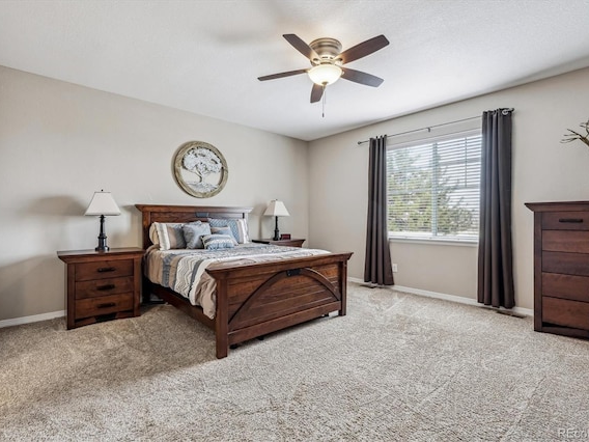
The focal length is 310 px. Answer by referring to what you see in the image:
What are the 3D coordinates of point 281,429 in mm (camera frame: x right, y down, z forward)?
(-67, 1072, 1574)

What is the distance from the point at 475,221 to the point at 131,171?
4.45 metres

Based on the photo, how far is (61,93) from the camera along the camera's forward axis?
134 inches

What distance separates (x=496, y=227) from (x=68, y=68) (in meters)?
4.97

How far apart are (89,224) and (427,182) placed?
174 inches

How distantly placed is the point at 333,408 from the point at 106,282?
8.70 feet

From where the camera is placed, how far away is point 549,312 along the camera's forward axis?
2.85 m

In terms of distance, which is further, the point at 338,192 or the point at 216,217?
the point at 338,192

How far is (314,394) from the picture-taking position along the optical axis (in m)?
1.88

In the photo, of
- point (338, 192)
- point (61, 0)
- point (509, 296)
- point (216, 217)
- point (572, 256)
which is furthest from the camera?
point (338, 192)

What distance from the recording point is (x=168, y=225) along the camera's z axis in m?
3.90

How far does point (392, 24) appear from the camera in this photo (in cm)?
241

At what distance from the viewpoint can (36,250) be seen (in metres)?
3.26

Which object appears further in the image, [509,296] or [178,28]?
[509,296]

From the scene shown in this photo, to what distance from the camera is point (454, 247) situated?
4062mm

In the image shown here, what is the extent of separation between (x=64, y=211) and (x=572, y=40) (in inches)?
205

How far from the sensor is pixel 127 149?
12.7 ft

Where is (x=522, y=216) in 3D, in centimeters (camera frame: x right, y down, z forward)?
(260, -5, 350)

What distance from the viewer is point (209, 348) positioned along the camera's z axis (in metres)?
2.54

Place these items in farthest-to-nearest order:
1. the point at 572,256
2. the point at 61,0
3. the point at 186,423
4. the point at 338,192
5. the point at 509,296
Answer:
1. the point at 338,192
2. the point at 509,296
3. the point at 572,256
4. the point at 61,0
5. the point at 186,423

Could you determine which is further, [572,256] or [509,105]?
[509,105]

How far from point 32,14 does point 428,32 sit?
309cm

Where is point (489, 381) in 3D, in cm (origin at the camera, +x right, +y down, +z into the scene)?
(130, 106, 203)
